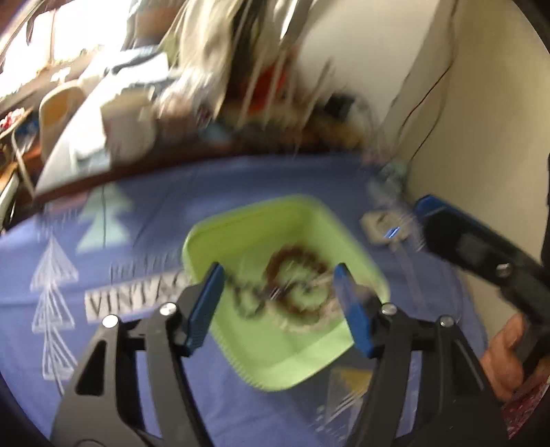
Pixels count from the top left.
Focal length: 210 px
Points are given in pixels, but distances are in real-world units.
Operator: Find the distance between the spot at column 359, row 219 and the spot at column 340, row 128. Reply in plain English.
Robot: The distance separating the spot at column 359, row 219 and the spot at column 340, row 128 is roughly 0.211 meters.
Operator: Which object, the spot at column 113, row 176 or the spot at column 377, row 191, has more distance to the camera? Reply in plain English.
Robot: Looking at the spot at column 113, row 176 and the spot at column 377, row 191, the one further back is the spot at column 377, row 191.
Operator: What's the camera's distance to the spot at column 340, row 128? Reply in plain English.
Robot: By my estimate, the spot at column 340, row 128 is 0.422 meters from the camera.
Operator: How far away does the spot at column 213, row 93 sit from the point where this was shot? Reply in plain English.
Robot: The spot at column 213, row 93 lies at roughly 0.285 meters from the camera.
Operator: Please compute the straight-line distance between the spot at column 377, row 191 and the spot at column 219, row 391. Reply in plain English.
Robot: From the spot at column 377, row 191 to the spot at column 219, row 391 it is 0.450 meters.
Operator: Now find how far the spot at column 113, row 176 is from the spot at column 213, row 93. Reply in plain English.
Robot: The distance of the spot at column 213, row 93 from the spot at column 113, row 176 is about 0.203 meters.
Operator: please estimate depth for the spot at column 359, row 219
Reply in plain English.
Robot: The range from the camera to the spot at column 359, row 219 is 0.347 meters.
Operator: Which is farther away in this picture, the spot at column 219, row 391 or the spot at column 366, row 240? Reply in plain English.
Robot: Comparing how far the spot at column 219, row 391 and the spot at column 366, row 240 are from the camera, the farther is the spot at column 366, row 240.
